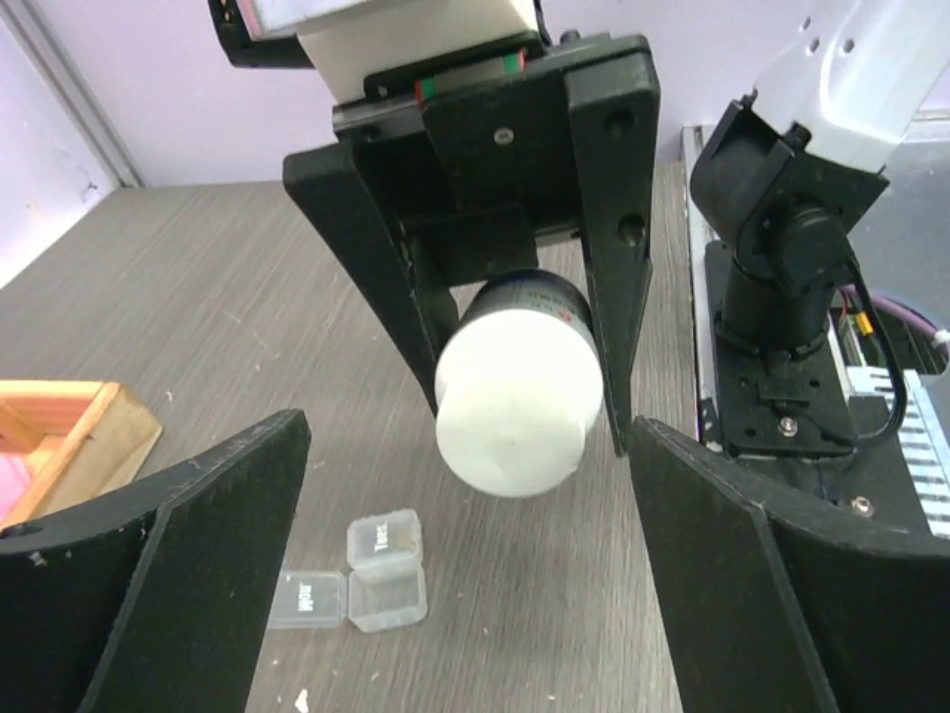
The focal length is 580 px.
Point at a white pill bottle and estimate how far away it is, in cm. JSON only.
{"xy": [520, 379], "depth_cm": 14.5}
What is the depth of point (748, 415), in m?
0.34
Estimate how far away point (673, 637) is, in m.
0.12
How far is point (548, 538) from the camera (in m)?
0.32
